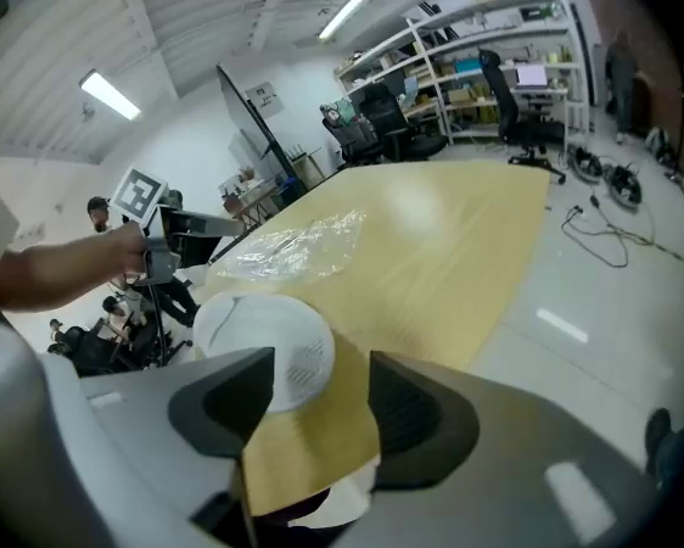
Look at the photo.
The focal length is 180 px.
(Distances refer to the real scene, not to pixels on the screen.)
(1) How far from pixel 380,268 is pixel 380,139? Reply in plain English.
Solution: ~262cm
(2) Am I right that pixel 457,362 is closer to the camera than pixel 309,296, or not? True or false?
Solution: True
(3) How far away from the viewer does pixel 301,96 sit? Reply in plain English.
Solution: Close to 237cm.
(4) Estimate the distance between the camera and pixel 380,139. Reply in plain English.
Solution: 208cm or so.
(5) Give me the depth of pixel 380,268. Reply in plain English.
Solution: That's 21cm.
